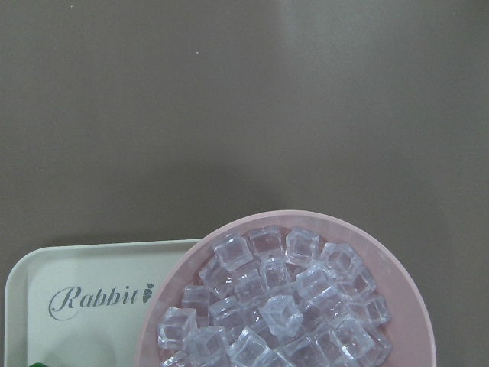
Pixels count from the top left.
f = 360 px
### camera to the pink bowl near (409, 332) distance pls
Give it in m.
~0.258 m

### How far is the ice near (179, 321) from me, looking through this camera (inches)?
~10.0 in

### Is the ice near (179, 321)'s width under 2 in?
Yes

